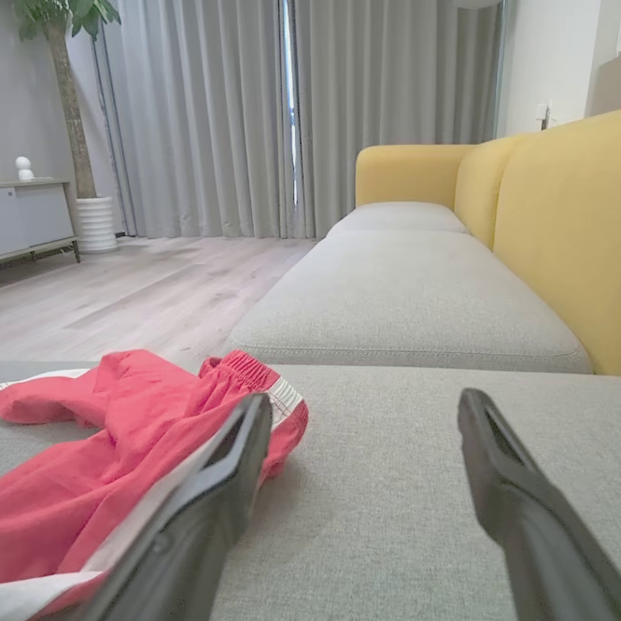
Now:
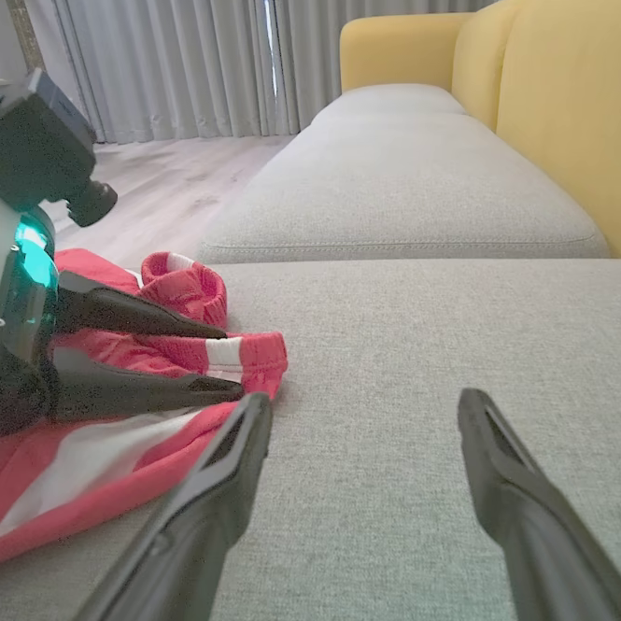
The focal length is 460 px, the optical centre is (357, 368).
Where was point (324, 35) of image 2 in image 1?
[342, 156]
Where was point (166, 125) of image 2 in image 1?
[194, 224]
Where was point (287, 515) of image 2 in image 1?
[311, 583]
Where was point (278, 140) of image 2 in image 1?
[295, 243]
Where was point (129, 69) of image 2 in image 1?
[166, 175]
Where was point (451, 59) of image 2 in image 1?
[454, 183]
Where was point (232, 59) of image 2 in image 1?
[259, 172]
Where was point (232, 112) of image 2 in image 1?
[255, 216]
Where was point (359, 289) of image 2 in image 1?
[370, 395]
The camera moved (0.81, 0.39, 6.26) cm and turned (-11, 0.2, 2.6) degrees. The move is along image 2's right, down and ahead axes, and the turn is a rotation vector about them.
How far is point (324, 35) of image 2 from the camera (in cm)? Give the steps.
Same point in image 1: (342, 156)
Lens distortion: small
Without the rotation = (342, 156) rotated by (11, -0.2, -2.6) degrees = (326, 38)
Shift in y = 38 - 35 = 3 px, too small to triangulate
Estimated depth ~ 308.9 cm
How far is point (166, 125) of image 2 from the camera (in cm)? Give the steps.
Same point in image 1: (194, 224)
Lens distortion: small
Without the rotation = (194, 224) rotated by (11, -0.2, -2.6) degrees = (170, 128)
Shift in x = 170 - 166 = 4 px, too small to triangulate
Estimated depth ~ 344.9 cm
